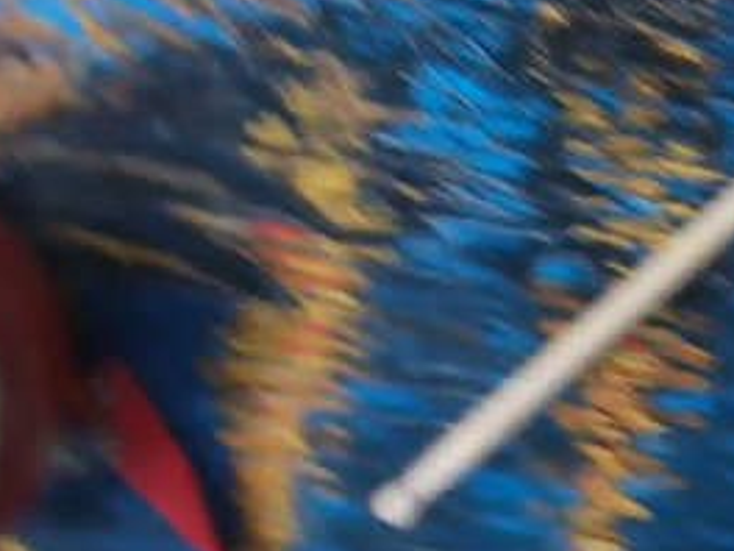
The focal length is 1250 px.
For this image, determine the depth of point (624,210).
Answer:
494 millimeters
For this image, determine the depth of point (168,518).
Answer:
511 millimeters
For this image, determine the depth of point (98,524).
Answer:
512 millimeters
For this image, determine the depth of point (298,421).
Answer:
506 millimeters
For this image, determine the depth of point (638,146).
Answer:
492 millimeters
